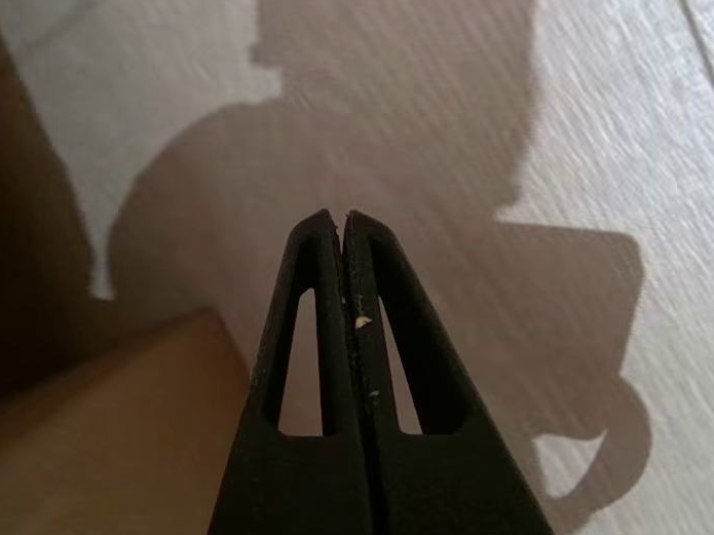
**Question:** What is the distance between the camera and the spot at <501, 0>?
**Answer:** approx. 16.1cm

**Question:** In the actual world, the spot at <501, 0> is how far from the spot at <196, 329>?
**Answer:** approx. 12.1cm

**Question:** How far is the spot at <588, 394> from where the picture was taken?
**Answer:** approx. 18.4cm

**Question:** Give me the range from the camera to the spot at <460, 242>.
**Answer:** approx. 18.0cm

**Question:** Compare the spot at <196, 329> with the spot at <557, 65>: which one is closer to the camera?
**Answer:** the spot at <557, 65>

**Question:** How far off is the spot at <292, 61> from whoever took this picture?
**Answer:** approx. 17.5cm

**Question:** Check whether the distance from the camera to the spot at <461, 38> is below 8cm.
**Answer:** no

